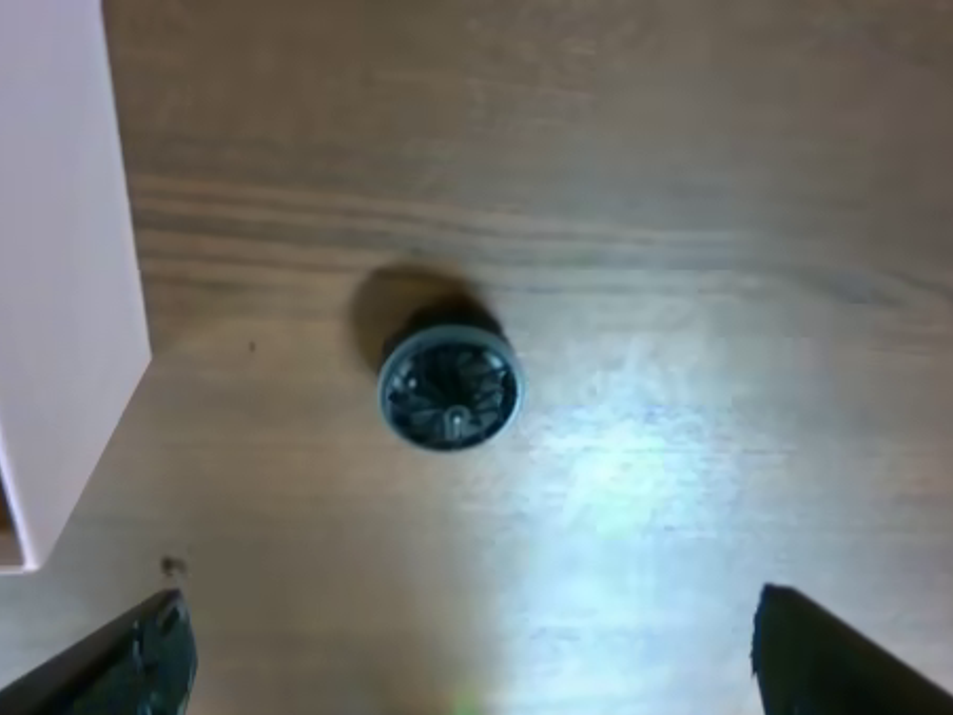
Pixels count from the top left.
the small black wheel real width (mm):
51
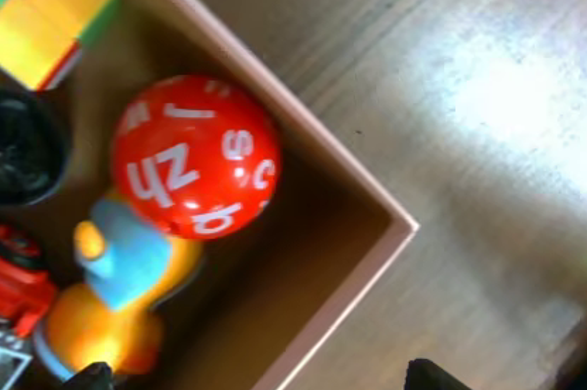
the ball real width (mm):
60
